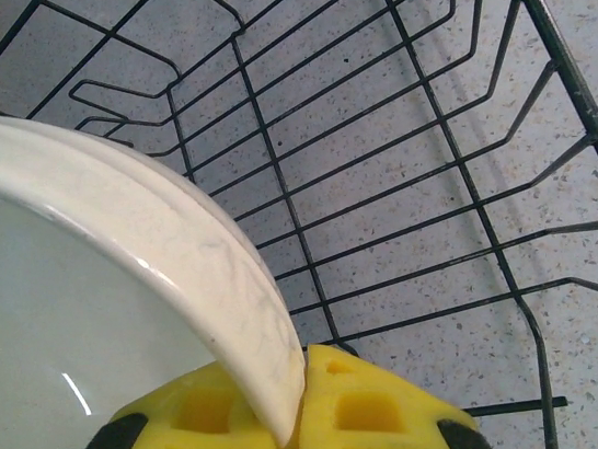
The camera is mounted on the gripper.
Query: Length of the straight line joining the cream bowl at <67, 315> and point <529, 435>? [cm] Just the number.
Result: 25.0
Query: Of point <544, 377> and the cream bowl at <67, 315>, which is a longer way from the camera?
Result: point <544, 377>
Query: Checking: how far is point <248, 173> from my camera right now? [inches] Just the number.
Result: 13.1
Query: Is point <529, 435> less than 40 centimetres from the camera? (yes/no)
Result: Yes.
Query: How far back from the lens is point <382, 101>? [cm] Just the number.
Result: 27.6
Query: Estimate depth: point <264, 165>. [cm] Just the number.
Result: 32.5
